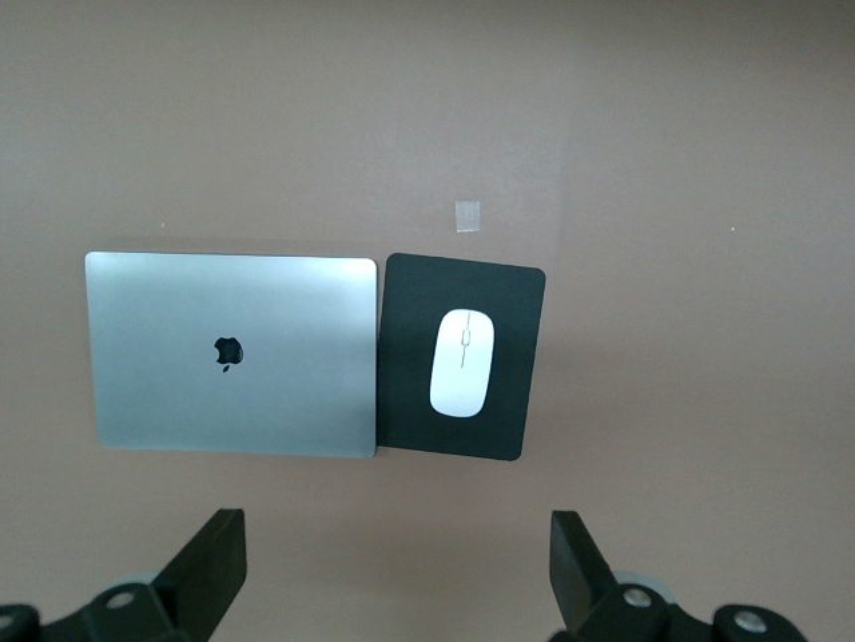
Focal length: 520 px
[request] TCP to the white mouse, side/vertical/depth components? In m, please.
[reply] 0.043 right; 0.018 up; 0.375 forward
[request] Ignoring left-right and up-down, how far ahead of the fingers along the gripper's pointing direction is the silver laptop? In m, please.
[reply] 0.376
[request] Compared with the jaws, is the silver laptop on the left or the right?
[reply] left
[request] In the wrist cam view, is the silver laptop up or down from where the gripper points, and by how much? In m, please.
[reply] 0.001 up
